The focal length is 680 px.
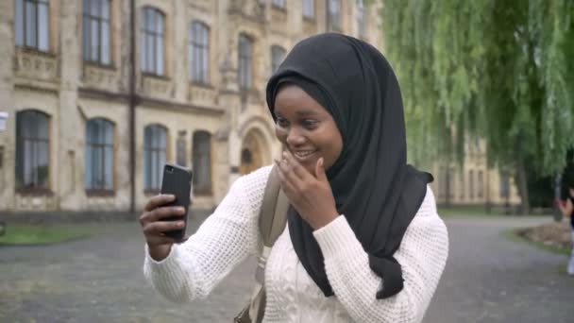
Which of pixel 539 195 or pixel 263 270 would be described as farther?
pixel 539 195

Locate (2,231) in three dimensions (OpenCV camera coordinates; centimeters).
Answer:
(-687, 170, 1641)

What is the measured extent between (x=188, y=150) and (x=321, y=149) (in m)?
25.6

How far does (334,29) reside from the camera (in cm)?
3516

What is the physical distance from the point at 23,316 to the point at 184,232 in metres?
6.22

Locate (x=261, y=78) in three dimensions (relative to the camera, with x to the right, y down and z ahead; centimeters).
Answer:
(-116, -368, 3028)

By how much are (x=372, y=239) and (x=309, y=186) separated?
299mm

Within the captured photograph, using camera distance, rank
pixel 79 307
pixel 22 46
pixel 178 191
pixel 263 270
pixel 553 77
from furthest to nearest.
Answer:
1. pixel 22 46
2. pixel 553 77
3. pixel 79 307
4. pixel 263 270
5. pixel 178 191

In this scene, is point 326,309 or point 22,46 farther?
point 22,46

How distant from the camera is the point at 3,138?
20156 millimetres

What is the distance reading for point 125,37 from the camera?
80.2 ft

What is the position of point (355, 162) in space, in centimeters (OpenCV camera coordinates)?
(20, 0, 202)

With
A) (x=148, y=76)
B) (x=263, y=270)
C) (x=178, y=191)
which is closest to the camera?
(x=178, y=191)

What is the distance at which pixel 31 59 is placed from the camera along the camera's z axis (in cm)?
2138

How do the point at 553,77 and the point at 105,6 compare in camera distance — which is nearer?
the point at 553,77

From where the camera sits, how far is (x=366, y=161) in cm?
201

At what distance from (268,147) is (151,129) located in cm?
616

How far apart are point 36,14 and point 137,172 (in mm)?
6536

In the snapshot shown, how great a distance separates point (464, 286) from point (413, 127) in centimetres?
295

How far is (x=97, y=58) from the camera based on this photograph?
23.7 m

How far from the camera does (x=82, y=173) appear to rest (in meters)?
22.8

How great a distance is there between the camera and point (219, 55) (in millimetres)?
28453

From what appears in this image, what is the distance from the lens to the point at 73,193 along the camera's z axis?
22.5 m
